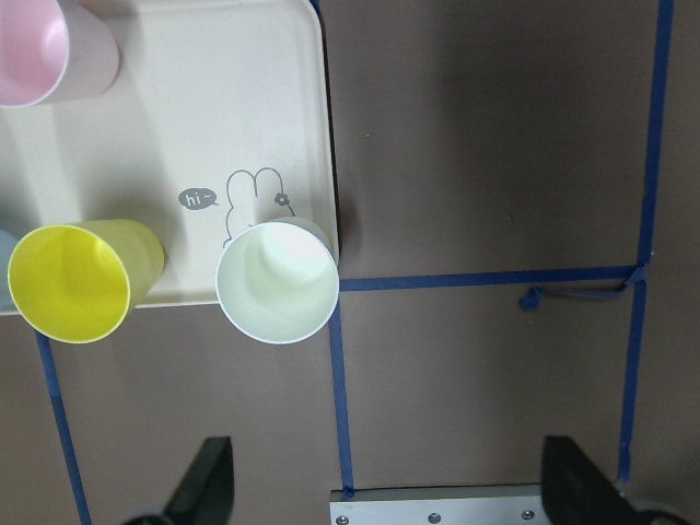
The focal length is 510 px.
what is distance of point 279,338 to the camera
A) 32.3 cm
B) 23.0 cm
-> A
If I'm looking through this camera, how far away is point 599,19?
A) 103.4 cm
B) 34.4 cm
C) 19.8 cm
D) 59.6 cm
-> B
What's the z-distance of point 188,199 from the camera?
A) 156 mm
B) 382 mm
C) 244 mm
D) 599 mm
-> B
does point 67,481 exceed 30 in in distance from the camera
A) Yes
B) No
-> B
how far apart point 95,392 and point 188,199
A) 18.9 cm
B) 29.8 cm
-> A
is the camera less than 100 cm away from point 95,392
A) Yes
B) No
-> A
